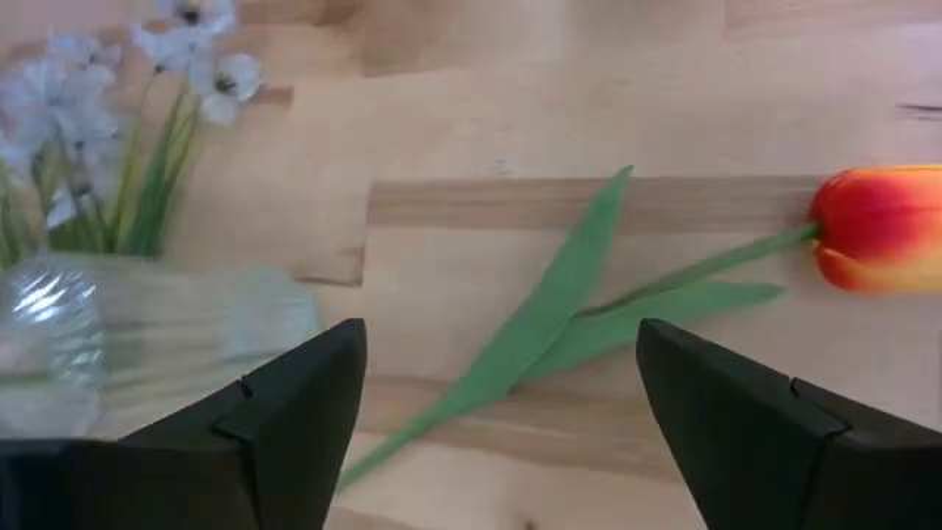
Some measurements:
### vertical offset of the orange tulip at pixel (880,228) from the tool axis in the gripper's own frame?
Up 0.020 meters

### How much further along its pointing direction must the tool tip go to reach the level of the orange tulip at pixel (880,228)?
0.023 meters

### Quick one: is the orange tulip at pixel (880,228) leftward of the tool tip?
No

